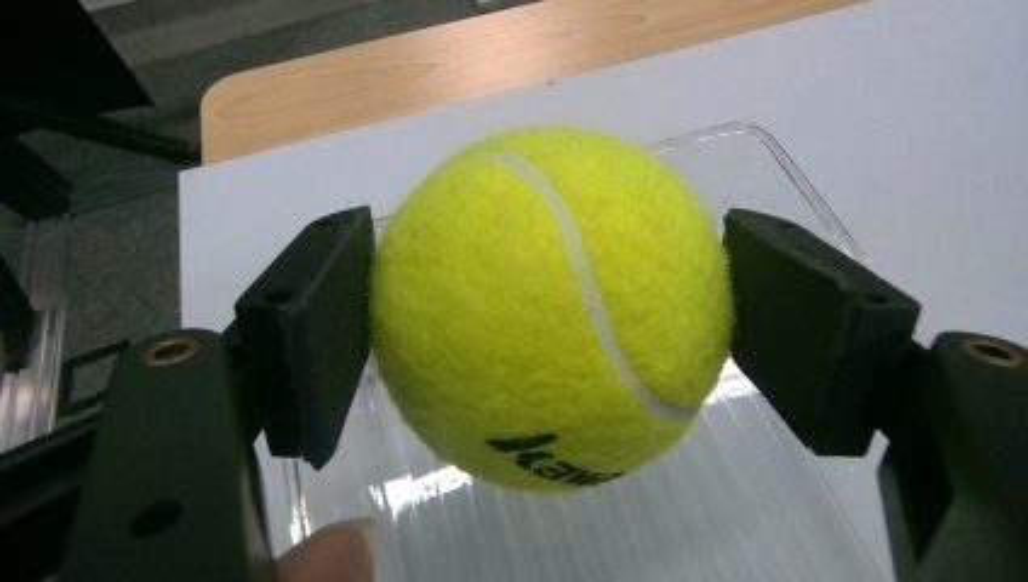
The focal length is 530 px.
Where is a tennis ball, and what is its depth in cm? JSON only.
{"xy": [551, 294], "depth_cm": 6.5}
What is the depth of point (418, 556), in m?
0.170
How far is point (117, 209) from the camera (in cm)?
112.8
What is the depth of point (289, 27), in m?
1.418
